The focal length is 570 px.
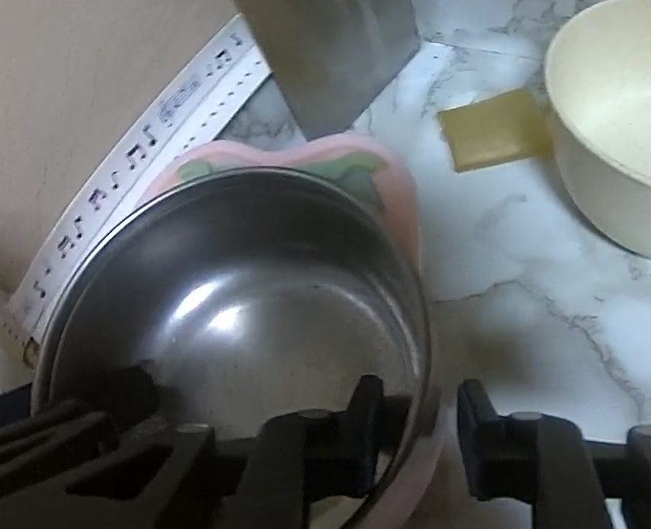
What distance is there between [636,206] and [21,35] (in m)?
0.206

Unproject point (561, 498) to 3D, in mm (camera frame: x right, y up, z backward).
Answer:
(30, -31, -66)

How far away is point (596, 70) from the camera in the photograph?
0.207 m

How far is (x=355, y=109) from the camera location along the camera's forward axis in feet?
0.894

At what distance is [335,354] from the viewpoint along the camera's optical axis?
170 millimetres

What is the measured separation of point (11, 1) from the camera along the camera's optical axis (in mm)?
145

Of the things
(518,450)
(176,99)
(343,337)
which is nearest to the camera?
(518,450)

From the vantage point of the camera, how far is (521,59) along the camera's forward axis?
0.262 m

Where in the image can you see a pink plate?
[391,196]

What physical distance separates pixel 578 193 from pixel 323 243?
0.320 ft

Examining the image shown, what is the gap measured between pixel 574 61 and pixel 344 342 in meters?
0.139

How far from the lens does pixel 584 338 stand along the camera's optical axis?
7.31 inches

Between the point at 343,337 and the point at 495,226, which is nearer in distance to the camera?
the point at 343,337

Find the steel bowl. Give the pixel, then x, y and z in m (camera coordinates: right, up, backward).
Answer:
[251, 303], at (-0.024, -0.012, -0.182)

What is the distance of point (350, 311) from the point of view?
0.170m

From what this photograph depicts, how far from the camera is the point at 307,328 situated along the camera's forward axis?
0.175m

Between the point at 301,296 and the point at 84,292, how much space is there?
0.069m

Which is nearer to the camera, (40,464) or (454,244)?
(40,464)

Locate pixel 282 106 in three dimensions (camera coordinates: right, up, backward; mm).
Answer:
(-21, 71, -250)
